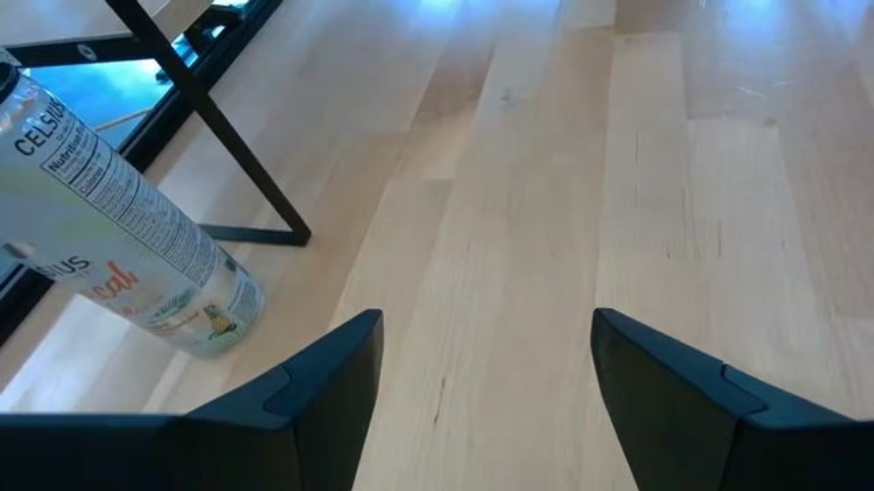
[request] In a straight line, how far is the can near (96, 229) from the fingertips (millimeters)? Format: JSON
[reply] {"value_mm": 162}
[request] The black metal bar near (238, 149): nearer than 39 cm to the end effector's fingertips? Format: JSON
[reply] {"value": true}
